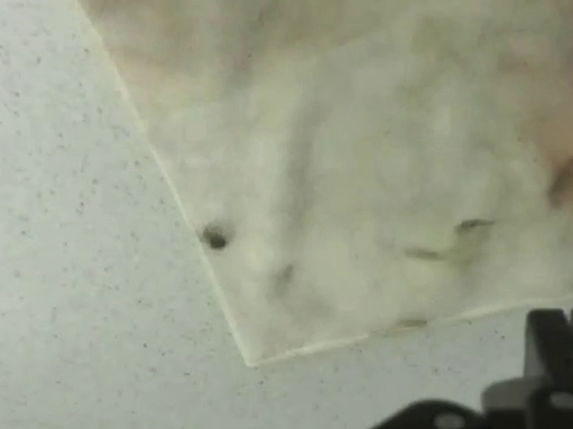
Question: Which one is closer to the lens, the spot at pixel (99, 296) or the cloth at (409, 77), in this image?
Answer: The cloth at (409, 77).

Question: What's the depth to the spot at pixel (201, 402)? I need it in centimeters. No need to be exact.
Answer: Approximately 47 centimeters.

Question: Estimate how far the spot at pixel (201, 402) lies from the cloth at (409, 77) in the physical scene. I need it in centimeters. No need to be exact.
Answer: Approximately 23 centimeters.

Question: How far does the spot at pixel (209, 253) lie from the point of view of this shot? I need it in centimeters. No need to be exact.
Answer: Approximately 41 centimeters.

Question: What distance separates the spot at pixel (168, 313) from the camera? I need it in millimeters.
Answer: Approximately 439 millimeters.

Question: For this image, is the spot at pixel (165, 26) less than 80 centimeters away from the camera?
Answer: Yep.

